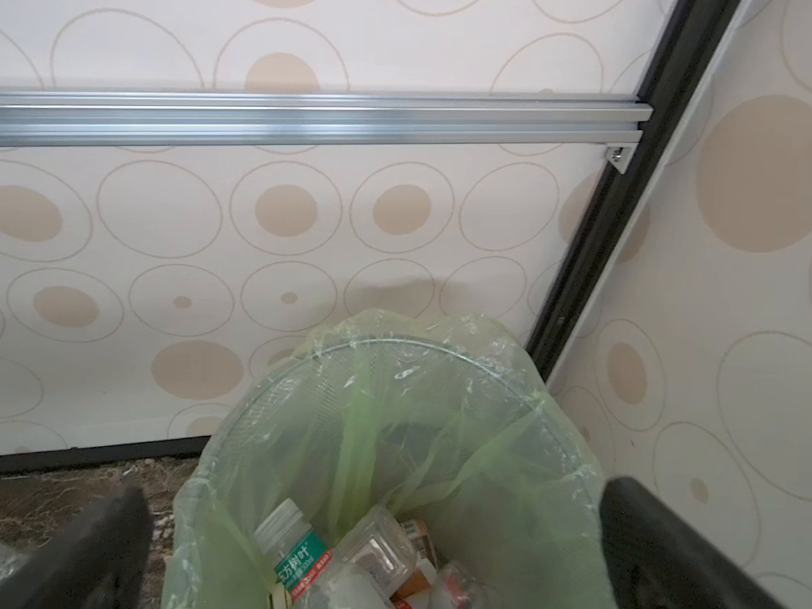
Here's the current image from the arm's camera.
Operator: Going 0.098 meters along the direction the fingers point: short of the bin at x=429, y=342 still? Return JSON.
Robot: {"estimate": true}
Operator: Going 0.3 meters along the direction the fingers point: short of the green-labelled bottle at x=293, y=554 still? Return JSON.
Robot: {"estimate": false}
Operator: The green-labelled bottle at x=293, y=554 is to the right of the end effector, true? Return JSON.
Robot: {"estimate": false}
